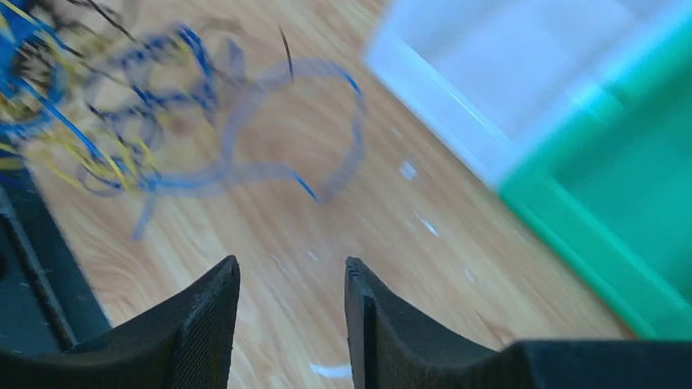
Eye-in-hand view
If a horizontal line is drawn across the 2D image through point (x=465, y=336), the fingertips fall above it.
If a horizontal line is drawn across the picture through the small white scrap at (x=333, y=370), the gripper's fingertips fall above it.
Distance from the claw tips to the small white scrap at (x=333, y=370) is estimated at 5.6 inches.
